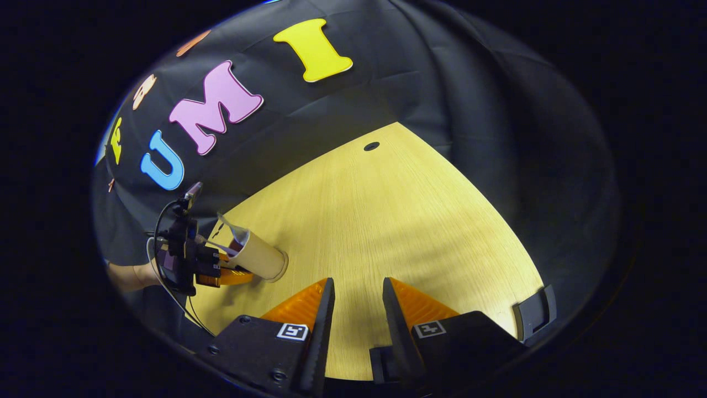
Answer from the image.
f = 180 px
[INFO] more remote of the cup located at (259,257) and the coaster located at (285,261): the coaster
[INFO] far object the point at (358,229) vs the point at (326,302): the point at (358,229)
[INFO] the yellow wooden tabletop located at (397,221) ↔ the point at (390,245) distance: 2 in
